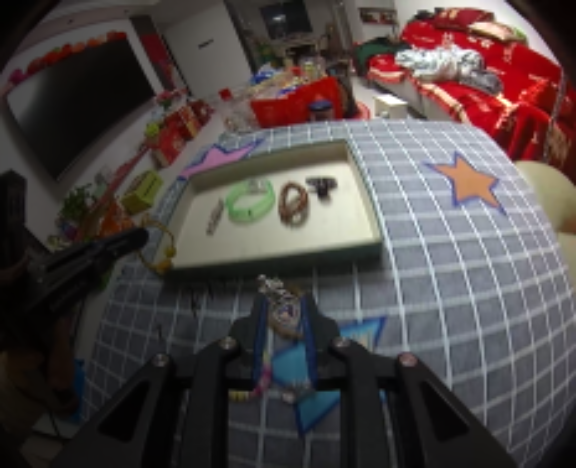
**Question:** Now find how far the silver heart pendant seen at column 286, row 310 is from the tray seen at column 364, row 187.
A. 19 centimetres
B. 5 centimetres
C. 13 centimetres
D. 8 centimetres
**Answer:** A

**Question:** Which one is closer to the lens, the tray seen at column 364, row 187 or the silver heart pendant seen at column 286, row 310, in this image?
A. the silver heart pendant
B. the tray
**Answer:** A

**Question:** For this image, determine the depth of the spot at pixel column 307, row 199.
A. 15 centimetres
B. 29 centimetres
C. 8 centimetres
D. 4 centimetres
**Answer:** B

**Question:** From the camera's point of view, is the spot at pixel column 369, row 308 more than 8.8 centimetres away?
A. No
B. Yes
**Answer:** B

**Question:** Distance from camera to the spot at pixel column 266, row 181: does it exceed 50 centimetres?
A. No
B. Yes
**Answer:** A

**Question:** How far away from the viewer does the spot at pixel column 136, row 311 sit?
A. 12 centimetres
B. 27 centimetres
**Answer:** B

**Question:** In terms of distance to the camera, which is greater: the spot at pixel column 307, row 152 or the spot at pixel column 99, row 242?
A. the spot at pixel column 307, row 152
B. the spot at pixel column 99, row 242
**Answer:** A

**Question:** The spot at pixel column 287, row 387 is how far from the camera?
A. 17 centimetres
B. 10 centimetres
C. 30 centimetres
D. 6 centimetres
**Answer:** A

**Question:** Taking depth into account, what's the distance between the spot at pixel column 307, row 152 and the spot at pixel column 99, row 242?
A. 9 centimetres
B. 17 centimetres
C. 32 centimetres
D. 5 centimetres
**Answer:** C

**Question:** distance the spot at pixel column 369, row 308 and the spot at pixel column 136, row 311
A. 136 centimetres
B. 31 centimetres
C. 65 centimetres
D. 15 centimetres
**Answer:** B

